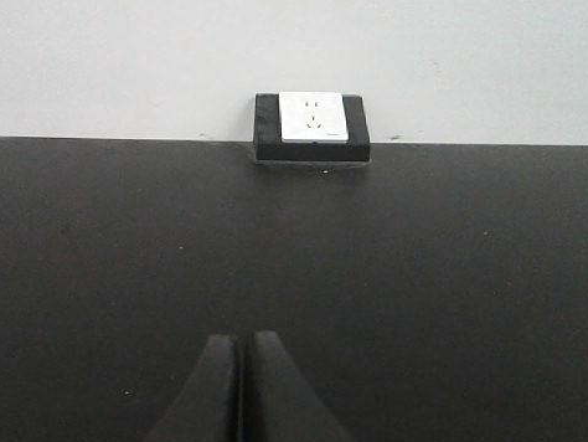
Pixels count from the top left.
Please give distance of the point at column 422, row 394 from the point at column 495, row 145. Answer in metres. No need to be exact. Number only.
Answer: 0.59
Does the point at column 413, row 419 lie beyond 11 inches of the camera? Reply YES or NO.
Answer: YES
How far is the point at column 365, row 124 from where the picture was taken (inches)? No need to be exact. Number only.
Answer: 32
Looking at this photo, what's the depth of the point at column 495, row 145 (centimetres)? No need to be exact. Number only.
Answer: 89
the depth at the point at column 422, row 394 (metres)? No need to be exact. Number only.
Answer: 0.38
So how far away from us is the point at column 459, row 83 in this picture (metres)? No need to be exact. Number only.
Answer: 0.86
